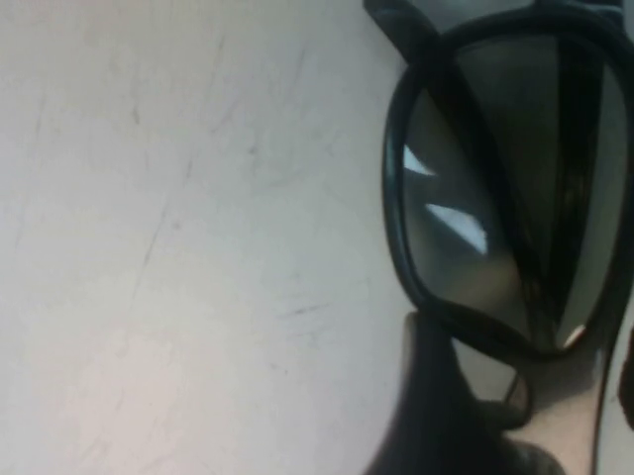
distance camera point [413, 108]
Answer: Approximately 124 mm.
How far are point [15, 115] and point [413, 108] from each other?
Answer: Close to 79 mm.
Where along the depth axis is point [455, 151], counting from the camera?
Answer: It's 130 mm away.
